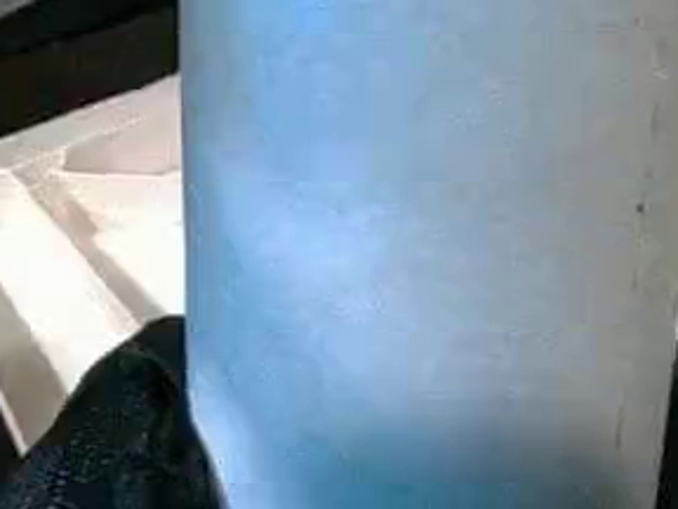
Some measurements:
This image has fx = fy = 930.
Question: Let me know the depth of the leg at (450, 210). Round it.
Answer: roughly 6 centimetres

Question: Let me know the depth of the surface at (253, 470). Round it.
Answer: roughly 7 centimetres

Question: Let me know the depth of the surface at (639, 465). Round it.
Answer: roughly 7 centimetres

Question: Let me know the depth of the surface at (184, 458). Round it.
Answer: roughly 8 centimetres

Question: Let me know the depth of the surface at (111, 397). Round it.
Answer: roughly 8 centimetres

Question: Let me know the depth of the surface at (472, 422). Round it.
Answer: roughly 7 centimetres

